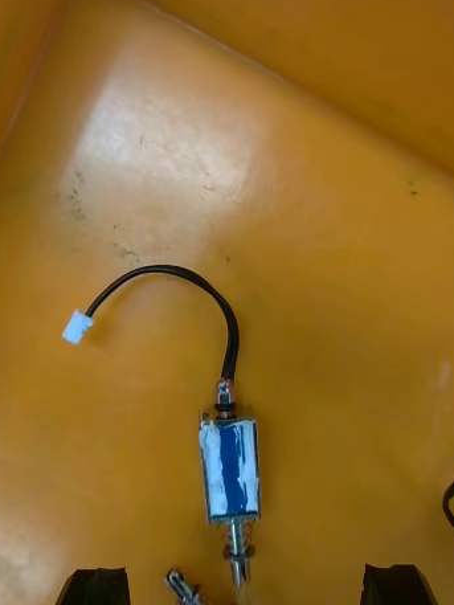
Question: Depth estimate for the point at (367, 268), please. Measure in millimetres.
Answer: 152

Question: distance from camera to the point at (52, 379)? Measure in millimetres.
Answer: 153

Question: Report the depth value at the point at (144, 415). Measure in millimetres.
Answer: 154

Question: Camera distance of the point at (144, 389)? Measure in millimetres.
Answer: 154

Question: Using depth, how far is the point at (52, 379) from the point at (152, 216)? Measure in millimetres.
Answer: 56

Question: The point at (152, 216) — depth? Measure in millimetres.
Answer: 151

